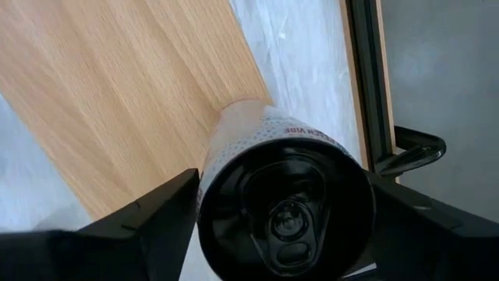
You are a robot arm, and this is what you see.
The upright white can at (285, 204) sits 0.034 m from the gripper's fingertips.
